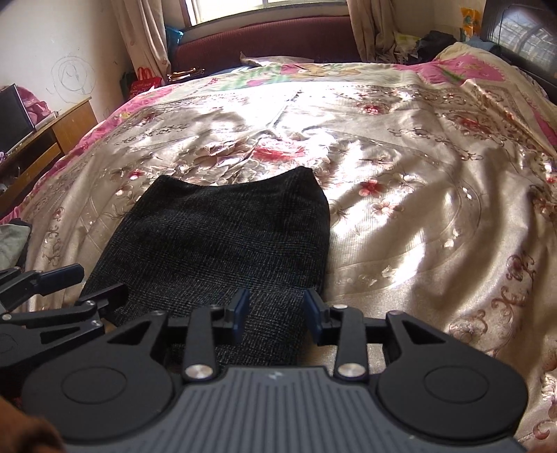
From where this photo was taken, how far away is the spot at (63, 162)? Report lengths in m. About 0.707 m
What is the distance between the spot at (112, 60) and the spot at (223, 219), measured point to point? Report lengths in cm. About 272.7 cm
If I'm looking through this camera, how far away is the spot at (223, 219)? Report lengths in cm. About 26.4 cm
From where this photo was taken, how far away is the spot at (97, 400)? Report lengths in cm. About 3.7 cm
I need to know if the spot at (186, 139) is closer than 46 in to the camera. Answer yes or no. Yes
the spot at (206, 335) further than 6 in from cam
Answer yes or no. No
